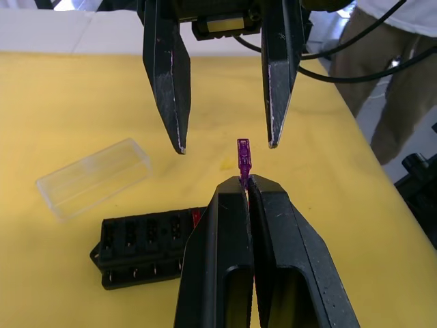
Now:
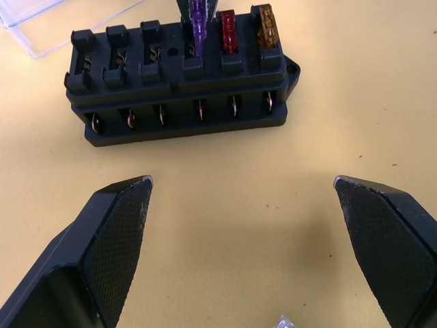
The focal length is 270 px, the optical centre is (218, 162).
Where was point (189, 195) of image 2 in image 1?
[171, 321]
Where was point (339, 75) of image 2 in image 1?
hidden
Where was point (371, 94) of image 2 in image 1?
hidden
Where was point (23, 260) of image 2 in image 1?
out of view
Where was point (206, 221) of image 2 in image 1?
out of view
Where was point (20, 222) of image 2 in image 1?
out of view
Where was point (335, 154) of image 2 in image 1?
hidden
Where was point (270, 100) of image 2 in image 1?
hidden
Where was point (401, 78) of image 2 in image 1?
hidden
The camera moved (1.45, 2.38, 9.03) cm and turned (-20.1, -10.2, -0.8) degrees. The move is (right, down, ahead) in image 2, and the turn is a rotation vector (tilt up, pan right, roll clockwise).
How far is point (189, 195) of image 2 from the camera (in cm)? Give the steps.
Same point in image 1: (171, 321)
Lens distortion: small
Corrected for the turn = (171, 321) rotated by (20.1, 10.2, 0.8) degrees = (221, 210)
Disparity in x = 221 - 189 = 32 px
Pixels from centre = 221 - 218 = 3 px
Depth = (focal length × move right - pixels from centre × move ahead) / disparity = (270 × 1.45 - 3 × 9.03) / 32 = (391.5 - 27.09) / 32 = 364.41 / 32 = 11.4 cm
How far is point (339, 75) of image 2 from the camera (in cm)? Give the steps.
Same point in image 1: hidden, so can't triangulate
Estimated depth ≈ 12.8 cm
